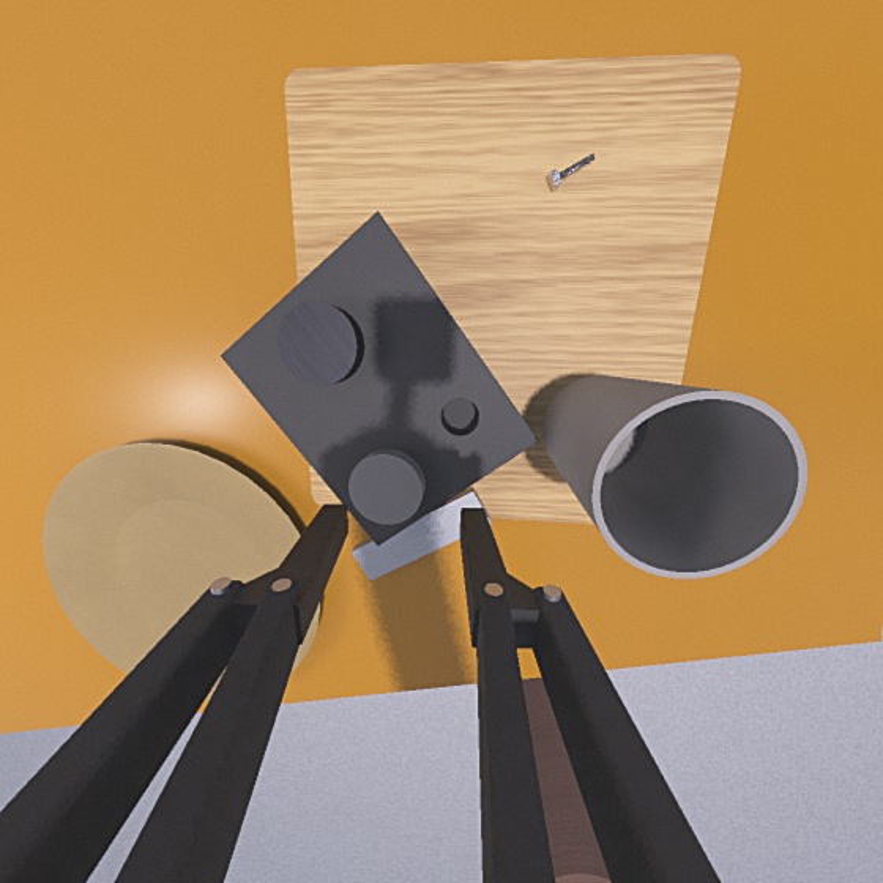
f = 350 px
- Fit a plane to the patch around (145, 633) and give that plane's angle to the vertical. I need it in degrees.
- ~72°.
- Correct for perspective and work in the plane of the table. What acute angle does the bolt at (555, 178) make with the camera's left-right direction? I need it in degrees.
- ~26°.
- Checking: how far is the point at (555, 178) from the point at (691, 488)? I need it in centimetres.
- ~19.7 cm.
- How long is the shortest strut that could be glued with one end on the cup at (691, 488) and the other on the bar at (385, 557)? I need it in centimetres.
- ~6.1 cm.
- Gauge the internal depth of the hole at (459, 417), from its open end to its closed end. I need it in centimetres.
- ~2.3 cm.
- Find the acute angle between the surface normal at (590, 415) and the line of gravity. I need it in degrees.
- ~89°.
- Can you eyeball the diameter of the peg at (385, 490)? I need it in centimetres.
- ~4.7 cm.
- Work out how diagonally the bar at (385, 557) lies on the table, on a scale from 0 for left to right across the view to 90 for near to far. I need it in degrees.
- ~30°.
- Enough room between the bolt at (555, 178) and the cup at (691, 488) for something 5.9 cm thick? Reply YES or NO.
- YES.
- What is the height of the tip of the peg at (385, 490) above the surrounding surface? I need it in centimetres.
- ~1.3 cm.
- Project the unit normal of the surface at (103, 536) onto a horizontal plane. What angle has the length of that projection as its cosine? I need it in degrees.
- ~72°.
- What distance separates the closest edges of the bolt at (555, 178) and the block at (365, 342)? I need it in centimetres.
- ~9.5 cm.
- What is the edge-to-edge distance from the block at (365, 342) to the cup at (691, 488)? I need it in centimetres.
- ~0.8 cm.
